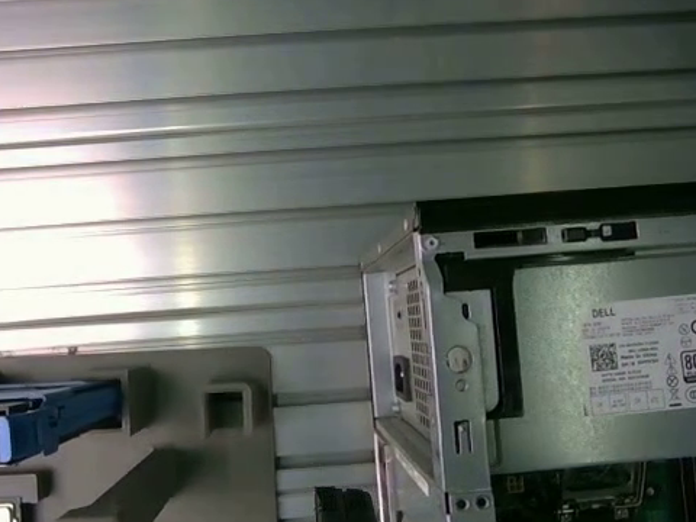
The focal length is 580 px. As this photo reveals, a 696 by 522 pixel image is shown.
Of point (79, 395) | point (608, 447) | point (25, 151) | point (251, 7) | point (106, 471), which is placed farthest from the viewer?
point (251, 7)

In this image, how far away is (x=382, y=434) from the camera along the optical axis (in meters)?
0.330

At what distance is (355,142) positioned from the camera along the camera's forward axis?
384 millimetres

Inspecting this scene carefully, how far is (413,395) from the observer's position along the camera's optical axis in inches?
12.02

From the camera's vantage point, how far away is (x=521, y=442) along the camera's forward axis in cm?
21.3

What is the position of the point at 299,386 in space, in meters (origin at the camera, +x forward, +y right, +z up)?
(0.362, -0.031, -0.080)

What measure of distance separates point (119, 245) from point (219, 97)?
117mm

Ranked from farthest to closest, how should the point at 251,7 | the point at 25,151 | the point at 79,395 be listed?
the point at 251,7, the point at 25,151, the point at 79,395

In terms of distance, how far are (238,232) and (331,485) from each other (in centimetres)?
17.1

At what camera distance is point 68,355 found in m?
0.351

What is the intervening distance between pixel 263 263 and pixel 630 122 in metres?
0.263

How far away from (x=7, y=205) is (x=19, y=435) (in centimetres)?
21.9

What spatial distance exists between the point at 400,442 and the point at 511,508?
0.365ft

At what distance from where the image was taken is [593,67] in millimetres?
405

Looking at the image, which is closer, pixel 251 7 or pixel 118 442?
pixel 118 442

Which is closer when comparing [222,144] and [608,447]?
[608,447]

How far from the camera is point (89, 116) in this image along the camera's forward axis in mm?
370

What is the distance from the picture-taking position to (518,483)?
34.2 centimetres

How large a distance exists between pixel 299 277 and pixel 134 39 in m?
0.193

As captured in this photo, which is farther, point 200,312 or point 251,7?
point 251,7

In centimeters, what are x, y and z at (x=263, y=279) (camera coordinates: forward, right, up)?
(36.8, -5.5, -1.2)

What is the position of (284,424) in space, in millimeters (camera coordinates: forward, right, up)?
(358, -40, -104)

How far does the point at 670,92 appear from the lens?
16.08 inches
